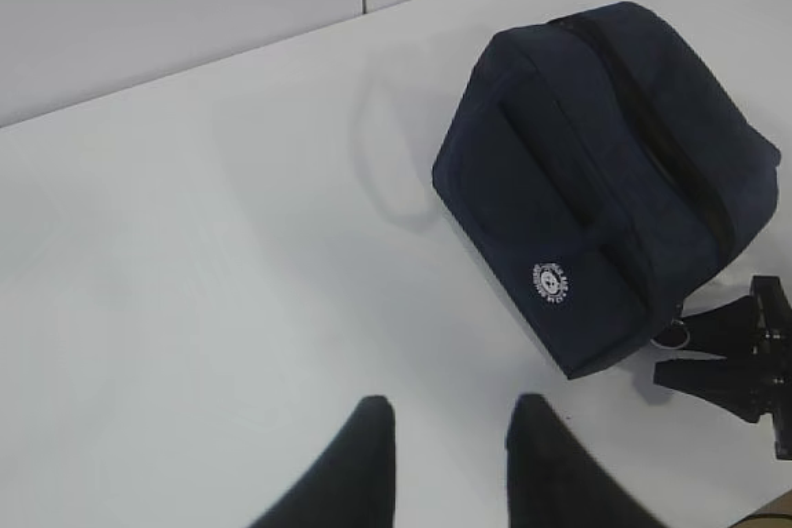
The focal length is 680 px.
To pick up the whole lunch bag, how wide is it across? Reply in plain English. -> It measures about 21.4 centimetres.
